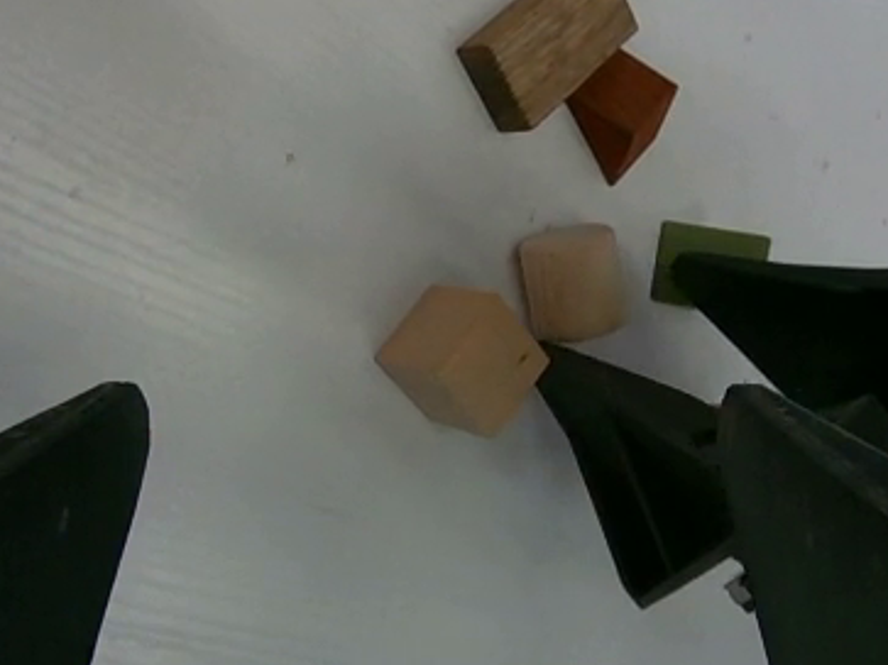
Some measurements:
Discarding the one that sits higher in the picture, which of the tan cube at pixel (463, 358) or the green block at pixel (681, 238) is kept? the tan cube
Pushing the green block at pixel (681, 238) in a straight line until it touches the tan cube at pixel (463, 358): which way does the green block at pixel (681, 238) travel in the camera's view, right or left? left
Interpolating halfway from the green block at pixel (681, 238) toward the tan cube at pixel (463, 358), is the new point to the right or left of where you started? left
